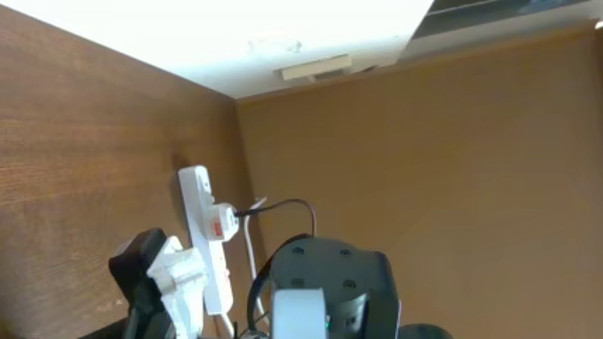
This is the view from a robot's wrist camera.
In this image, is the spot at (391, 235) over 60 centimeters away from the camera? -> yes
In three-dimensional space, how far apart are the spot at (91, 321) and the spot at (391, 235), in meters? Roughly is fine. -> My estimate is 0.72 meters.
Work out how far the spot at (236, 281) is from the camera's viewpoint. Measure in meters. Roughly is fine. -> It's about 0.76 meters away.
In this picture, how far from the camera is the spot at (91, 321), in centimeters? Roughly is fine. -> Approximately 36 centimeters.
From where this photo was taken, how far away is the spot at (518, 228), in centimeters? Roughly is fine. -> Roughly 95 centimeters from the viewpoint.
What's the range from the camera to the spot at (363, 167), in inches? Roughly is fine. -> Around 39 inches.
